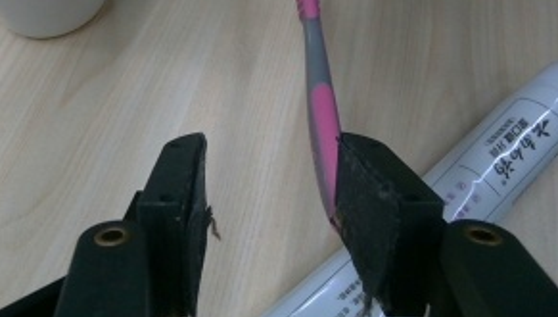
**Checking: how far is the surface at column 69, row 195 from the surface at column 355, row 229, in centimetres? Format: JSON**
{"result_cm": 15.1}

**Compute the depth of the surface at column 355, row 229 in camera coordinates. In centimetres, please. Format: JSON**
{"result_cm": 9.4}

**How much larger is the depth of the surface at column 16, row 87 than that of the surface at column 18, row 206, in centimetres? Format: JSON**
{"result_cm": 2.9}

